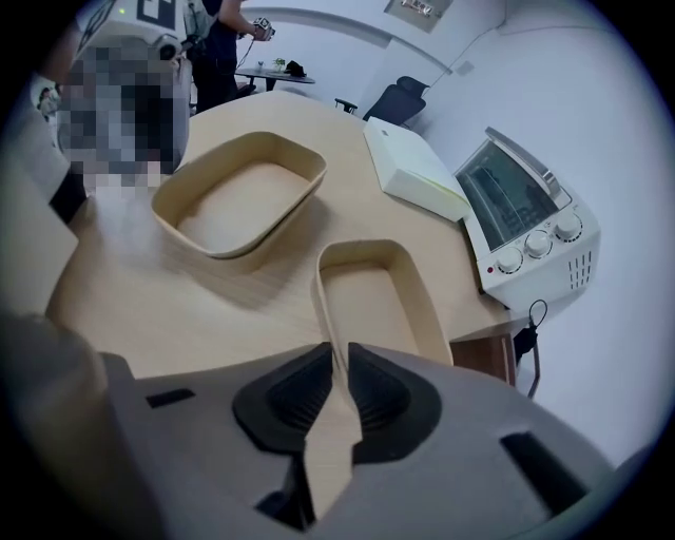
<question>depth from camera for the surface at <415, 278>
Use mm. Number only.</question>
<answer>154</answer>
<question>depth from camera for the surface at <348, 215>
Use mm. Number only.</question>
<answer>227</answer>
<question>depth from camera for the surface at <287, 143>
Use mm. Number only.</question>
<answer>167</answer>
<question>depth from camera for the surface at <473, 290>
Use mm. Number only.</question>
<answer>277</answer>
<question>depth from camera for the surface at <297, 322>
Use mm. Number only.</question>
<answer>144</answer>
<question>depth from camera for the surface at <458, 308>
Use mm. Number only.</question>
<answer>237</answer>
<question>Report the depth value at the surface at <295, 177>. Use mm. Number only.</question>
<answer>203</answer>
